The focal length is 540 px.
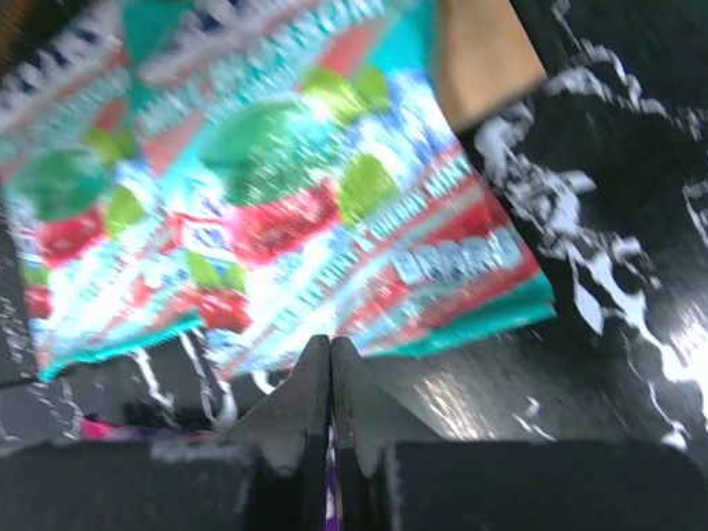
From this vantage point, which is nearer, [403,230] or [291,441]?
[291,441]

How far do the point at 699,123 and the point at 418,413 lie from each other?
136 millimetres

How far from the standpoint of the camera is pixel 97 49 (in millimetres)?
229

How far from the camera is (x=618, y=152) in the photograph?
174 millimetres

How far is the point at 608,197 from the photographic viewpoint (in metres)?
0.18

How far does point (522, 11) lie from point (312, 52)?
0.235 ft

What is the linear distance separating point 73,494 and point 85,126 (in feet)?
0.77

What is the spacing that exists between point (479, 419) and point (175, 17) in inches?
7.24

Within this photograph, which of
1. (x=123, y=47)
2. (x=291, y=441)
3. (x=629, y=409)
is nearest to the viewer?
(x=291, y=441)

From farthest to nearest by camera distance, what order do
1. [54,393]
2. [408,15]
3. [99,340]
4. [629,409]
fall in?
[54,393], [99,340], [629,409], [408,15]

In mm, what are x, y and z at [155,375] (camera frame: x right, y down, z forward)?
(-106, 59, 280)

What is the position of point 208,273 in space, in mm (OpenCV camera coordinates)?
(-52, 3, 192)

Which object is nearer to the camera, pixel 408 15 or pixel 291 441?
pixel 291 441

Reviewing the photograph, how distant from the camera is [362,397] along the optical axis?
98mm

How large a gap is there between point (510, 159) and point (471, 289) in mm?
54

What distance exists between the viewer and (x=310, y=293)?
0.18 metres

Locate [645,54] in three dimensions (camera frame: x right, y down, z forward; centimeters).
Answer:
(9.1, -6.6, 17.0)

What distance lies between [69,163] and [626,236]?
22.4cm

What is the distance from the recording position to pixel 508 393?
19.3 centimetres

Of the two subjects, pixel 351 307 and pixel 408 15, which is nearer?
pixel 408 15

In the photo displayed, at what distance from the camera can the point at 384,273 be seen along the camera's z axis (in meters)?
0.17

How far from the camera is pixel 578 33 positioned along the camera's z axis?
17.8cm

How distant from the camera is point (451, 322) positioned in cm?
17.4
